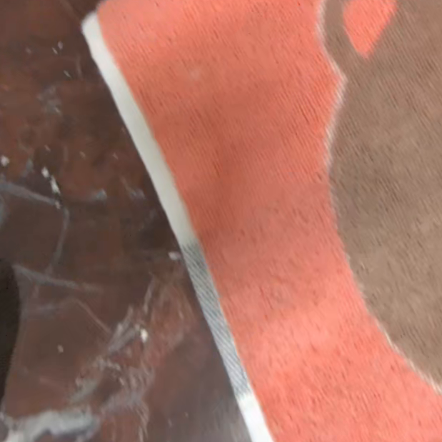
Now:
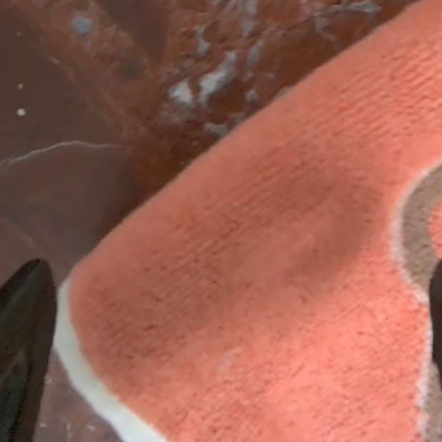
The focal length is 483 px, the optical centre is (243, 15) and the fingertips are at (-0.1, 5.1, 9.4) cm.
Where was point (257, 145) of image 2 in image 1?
out of view
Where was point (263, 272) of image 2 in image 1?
[227, 16]
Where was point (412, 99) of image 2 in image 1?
out of view
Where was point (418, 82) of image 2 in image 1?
out of view
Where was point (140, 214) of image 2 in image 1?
out of view
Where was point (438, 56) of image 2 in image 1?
out of view
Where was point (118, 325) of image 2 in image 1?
[126, 37]
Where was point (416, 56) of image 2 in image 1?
out of view
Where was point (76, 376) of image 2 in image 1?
[99, 59]
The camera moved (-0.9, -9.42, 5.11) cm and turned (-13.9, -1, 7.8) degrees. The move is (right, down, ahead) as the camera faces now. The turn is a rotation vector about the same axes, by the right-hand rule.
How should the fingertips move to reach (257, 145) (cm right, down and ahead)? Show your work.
In image 1: out of view, so can't triangulate
Depth ≈ 11.0 cm
Right of the camera ≈ 0.3 cm
Down from the camera ≈ 2.8 cm
Offset = (right, down, depth) − fingertips = (0.3, 2.8, 11.0) − (-0.1, 5.1, 9.4) = (0.4, -2.3, 1.6) cm
Between the fingers? no
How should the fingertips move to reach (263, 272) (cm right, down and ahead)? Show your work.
In image 1: (227, 16)
Lens distortion: small
Corrected for the turn = (227, 16) rotated by (13.9, 1, -7.8) degrees = (227, -101)
Disparity in y = -101 − 272 = -373 px
Pixels from centre = -101 − 15 = -116 px
Depth = (focal length × move down − pixels from centre × move ahead) / disparity = (483 × (-9.42) − (-116) × 5.11) / (-373) = (-4549.86 − (-592.76)) / (-373) = -3957.1 / (-373) = 10.6 cm
Right of the camera ≈ 0.4 cm
Down from the camera ≈ 5.3 cm
Offset = (right, down, depth) − fingertips = (0.4, 5.3, 10.6) − (-0.1, 5.1, 9.4) = (0.5, 0.2, 1.2) cm
Between the fingers? maybe
